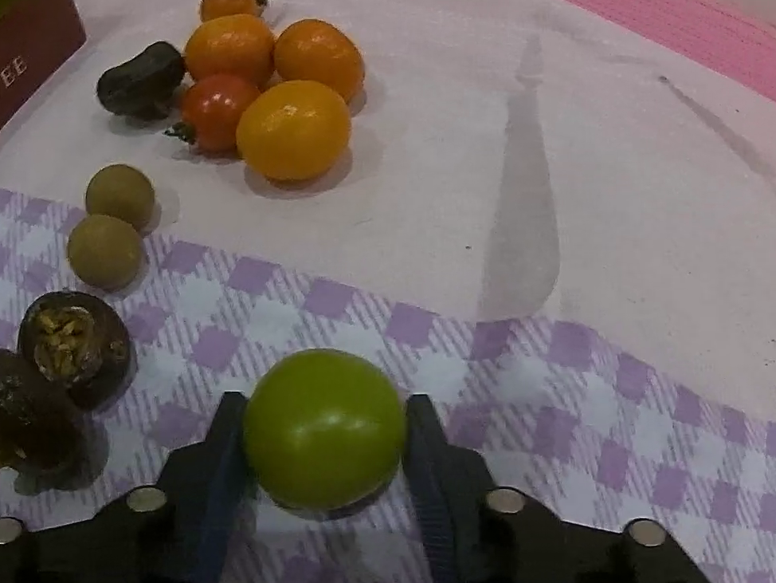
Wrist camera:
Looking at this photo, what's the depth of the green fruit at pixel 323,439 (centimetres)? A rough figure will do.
10 cm
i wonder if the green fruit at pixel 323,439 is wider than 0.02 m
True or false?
True
